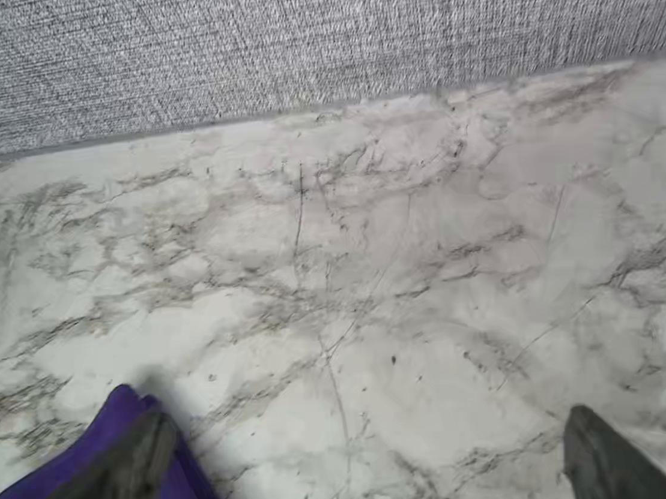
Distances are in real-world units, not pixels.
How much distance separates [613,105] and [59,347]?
582 millimetres

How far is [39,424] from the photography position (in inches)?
14.98

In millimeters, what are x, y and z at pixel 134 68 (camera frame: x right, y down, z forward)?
(-217, -189, 452)

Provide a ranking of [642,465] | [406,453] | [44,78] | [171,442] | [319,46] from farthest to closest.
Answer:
[44,78], [319,46], [406,453], [171,442], [642,465]

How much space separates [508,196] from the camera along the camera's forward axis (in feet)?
1.171

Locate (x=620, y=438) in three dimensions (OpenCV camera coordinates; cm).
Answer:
(5.7, 3.5, 7.8)

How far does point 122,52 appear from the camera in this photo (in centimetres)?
43.8

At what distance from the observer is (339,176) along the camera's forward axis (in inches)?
16.47

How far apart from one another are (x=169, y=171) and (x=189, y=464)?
296mm

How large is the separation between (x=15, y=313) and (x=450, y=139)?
1.554ft

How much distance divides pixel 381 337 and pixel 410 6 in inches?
11.41

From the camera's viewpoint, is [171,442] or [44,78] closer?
[171,442]

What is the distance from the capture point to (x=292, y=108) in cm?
48.0

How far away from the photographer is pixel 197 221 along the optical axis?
1.441 ft

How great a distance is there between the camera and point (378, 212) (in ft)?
1.263

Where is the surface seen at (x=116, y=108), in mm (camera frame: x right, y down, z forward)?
(-259, -162, 501)

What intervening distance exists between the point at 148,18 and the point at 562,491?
0.507 m

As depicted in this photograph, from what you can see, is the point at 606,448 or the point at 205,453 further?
the point at 205,453

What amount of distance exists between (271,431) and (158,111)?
375 millimetres

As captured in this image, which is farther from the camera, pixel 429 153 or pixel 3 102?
pixel 3 102

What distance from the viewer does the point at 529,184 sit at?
35.6cm

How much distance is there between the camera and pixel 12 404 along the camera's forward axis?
397 mm

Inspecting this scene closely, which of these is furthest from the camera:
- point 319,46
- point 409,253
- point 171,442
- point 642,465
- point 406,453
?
point 319,46
